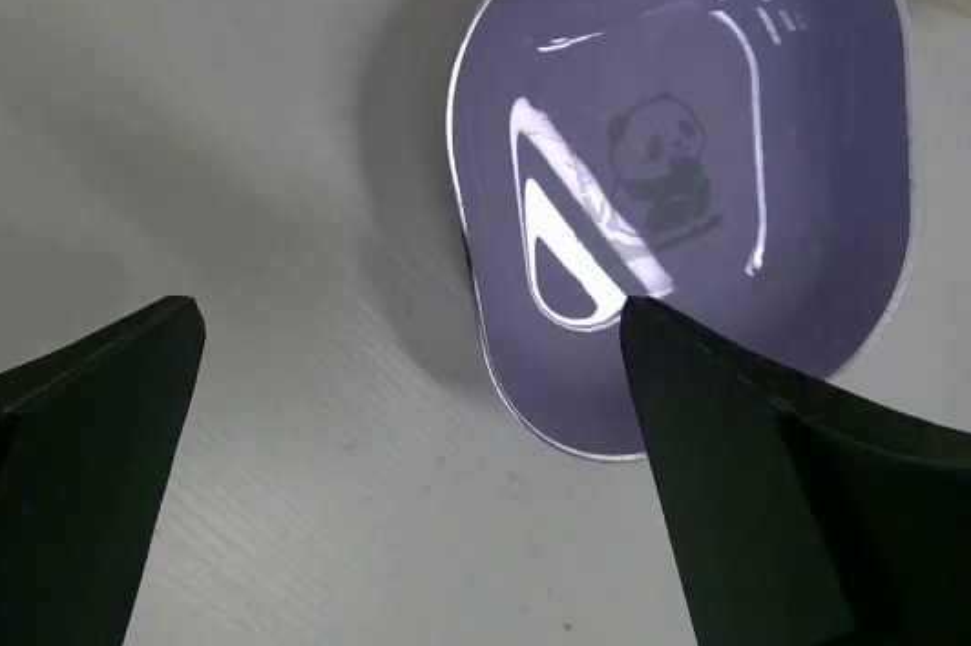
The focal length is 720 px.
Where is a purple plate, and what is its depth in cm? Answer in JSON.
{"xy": [679, 123], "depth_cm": 22.2}
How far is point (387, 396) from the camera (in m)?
0.212
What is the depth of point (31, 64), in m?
0.169
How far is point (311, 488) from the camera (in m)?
0.210
